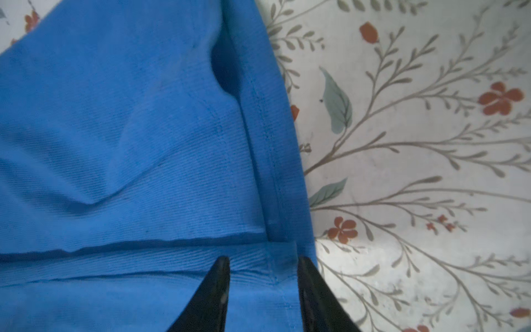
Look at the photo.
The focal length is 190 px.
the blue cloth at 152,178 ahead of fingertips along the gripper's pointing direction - 3.7 centimetres
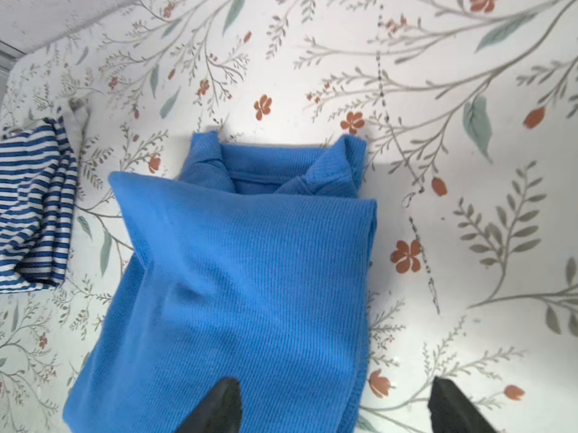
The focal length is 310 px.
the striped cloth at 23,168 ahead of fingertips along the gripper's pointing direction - 25.8 centimetres
